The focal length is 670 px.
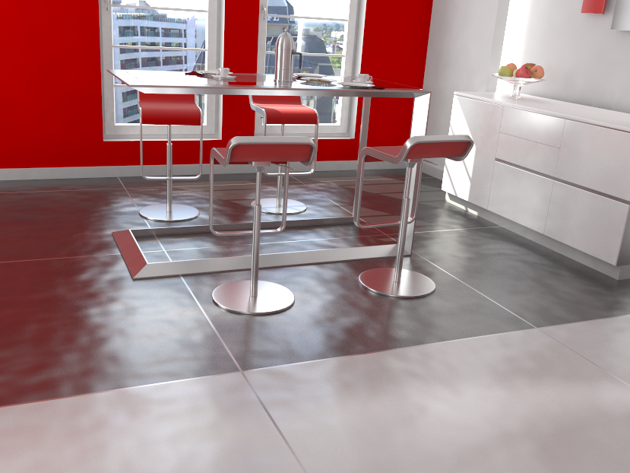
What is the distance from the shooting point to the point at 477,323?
130 inches

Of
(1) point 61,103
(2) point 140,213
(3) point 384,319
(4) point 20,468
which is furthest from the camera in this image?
(1) point 61,103

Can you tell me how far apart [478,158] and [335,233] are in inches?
52.5

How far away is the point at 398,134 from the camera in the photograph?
659cm

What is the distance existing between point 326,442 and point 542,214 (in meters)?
2.79

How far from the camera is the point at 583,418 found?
2.54 meters

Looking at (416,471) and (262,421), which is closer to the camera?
(416,471)

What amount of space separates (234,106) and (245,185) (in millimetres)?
748

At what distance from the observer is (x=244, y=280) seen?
3.58m

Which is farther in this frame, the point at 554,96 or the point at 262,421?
the point at 554,96

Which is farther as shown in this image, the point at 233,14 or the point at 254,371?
the point at 233,14

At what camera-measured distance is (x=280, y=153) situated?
9.88 ft

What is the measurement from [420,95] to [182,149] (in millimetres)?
2543

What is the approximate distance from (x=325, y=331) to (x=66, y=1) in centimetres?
353

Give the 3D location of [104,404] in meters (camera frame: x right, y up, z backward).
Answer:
(-0.76, -0.60, -2.39)

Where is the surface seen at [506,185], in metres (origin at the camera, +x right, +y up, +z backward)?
(1.35, 0.36, -4.80)

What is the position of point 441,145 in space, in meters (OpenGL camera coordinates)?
(0.62, 0.44, -3.33)

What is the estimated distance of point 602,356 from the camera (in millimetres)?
3049

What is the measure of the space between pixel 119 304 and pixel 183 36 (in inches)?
123

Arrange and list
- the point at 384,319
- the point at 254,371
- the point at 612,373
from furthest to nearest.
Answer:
1. the point at 384,319
2. the point at 612,373
3. the point at 254,371

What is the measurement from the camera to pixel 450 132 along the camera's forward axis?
5377 mm

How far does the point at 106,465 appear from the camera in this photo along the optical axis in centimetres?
207

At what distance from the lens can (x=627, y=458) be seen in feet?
7.60
